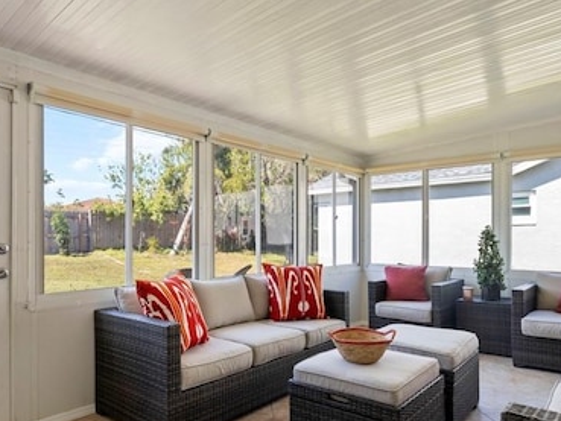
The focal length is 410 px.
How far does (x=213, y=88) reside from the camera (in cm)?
329

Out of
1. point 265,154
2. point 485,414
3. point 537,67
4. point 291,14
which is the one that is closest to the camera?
point 291,14

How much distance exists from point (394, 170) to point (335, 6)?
361cm

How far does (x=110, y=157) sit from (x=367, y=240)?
12.5 feet

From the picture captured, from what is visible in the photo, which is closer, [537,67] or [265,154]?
[537,67]

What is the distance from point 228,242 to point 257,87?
1.46m

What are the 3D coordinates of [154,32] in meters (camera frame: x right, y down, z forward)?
(-0.72, -0.99, 2.41)

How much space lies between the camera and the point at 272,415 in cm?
264

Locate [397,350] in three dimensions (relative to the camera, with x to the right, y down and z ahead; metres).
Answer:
(0.73, 0.89, 2.59)

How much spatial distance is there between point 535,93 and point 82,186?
3755 millimetres

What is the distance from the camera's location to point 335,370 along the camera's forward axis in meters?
2.11

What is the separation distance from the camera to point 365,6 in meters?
2.25

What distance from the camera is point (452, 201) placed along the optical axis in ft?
17.1

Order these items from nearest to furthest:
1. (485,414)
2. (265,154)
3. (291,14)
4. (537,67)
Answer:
(291,14), (485,414), (537,67), (265,154)

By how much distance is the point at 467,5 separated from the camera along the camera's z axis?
90.2 inches

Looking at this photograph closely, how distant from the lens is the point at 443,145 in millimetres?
5250

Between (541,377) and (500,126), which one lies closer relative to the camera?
(541,377)

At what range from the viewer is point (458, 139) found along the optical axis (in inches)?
201

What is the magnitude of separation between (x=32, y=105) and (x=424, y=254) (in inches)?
178

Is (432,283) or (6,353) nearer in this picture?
(6,353)

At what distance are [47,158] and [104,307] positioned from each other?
1.07 m

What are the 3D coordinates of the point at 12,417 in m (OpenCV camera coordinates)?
(-1.61, 1.24, 2.30)

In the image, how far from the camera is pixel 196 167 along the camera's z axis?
3.67 metres
